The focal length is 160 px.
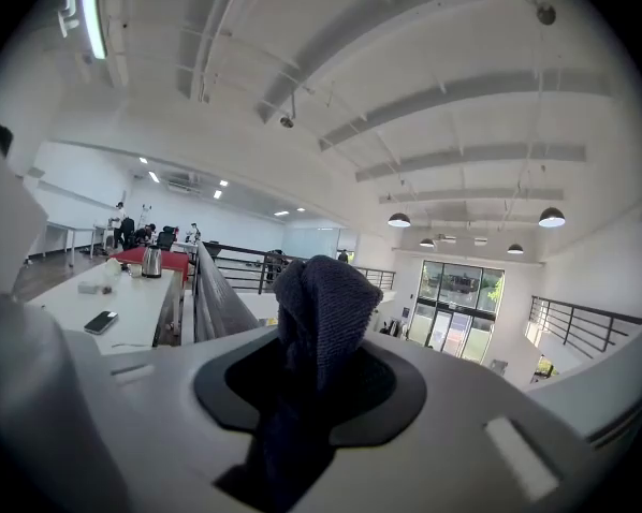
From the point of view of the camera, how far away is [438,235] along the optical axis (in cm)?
500.6

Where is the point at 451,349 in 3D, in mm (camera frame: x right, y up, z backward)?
(5328, -3797, -5184)

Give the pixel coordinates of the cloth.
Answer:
(321, 303)

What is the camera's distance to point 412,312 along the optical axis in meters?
6.485

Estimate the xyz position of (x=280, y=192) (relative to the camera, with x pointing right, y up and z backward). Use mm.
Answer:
(-801, 1282, -3066)

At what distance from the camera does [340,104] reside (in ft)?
6.879

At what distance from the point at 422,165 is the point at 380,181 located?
139.3 centimetres

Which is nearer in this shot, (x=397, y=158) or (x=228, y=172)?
(x=228, y=172)

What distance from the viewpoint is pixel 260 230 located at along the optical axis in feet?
25.947

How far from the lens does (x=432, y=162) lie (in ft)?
9.157

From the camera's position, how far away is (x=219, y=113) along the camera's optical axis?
1.968 m

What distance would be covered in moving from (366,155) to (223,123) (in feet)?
10.037

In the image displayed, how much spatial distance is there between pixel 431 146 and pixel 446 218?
10.420 ft

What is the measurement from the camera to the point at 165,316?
1.430 metres

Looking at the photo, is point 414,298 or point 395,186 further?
point 414,298

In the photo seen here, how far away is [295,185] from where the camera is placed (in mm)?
3264

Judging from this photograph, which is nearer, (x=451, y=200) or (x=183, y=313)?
(x=183, y=313)

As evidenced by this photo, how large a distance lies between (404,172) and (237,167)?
138.73 inches
